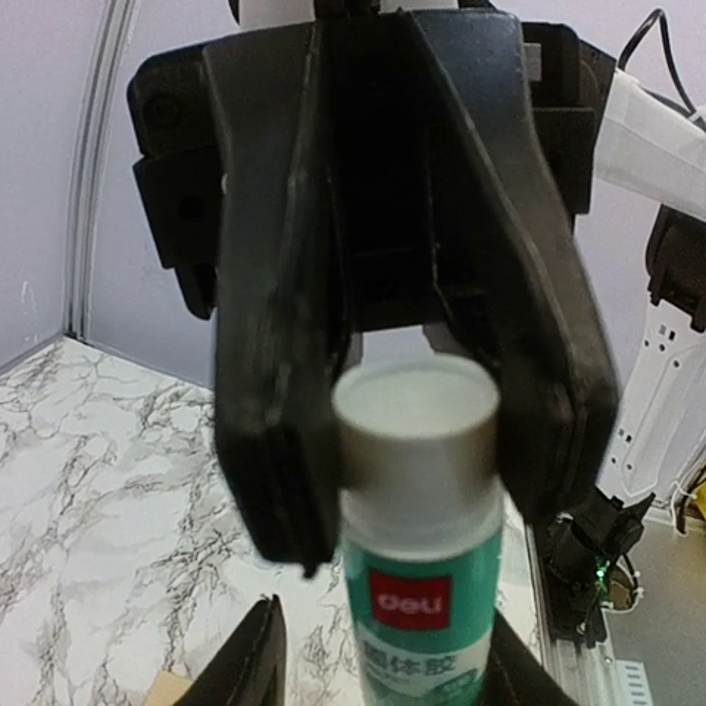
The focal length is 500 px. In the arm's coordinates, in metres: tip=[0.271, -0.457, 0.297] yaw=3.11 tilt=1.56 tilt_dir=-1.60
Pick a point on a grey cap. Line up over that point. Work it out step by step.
Grey cap: at (416, 418)
Going straight down, the gripper lands: below the image
Gap right in the image ≈ -0.014 m
Gap up in the image ≈ -0.023 m (as if seen from straight overhead; perspective puts the point's pixel above the landing spot)
Image right, in the arm's axes = (cos(yaw), sin(yaw)) = (cos(3.11), sin(3.11)) = (-1.000, 0.032)
Image up, in the arm's axes = (-sin(yaw), cos(yaw)) = (-0.032, -1.000)
Move = gap right × image right + gap up × image up = -0.014 × (-1.000, 0.032) + (-0.023) × (-0.032, -1.000) = (0.015, 0.023) m
New position = tip + move = (0.271, -0.457) + (0.015, 0.023) = (0.286, -0.434) m
Distance to move = √(0.015² + 0.023²) = 0.027 m
Lined up to begin with (within 0.02 m)? 0.027 ≥ 0.02, so no
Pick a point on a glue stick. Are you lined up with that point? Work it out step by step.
Glue stick: at (416, 619)
Going straight down, the gripper lands: below the image
Gap right in the image ≈ -0.006 m
Gap up in the image ≈ -0.028 m (as if seen from straight overhead; perspective puts the point's pixel above the landing spot)
Image right, in the arm's axes = (cos(yaw), sin(yaw)) = (cos(3.11), sin(3.11)) = (-1.000, 0.032)
Image up, in the arm's axes = (-sin(yaw), cos(yaw)) = (-0.032, -1.000)
Move = gap right × image right + gap up × image up = -0.006 × (-1.000, 0.032) + (-0.028) × (-0.032, -1.000) = (0.007, 0.028) m
New position = tip + move = (0.271, -0.457) + (0.007, 0.028) = (0.278, -0.429) m
Distance to move = √(0.007² + 0.028²) = 0.029 m
Lined up (within 0.02 m)? 0.029 ≥ 0.02, so no
